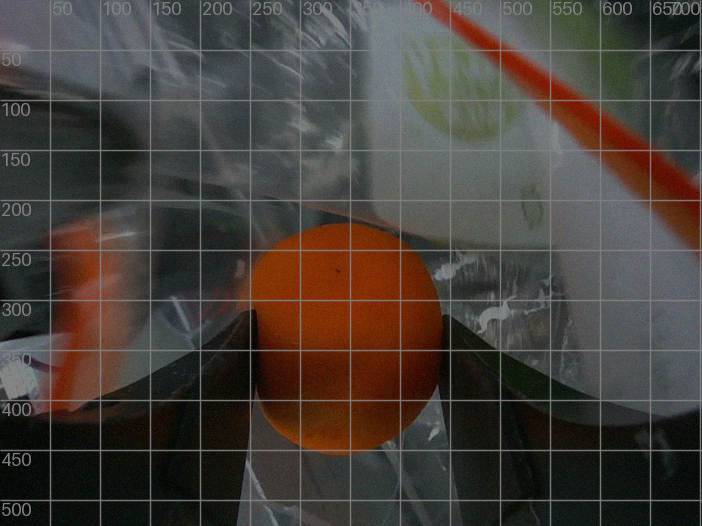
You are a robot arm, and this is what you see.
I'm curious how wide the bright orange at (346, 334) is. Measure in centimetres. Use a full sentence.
From the image, the width of the bright orange at (346, 334) is estimated at 5.6 cm.
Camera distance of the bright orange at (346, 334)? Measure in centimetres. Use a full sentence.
Relative to the camera, the bright orange at (346, 334) sits at a depth of 11.8 cm.
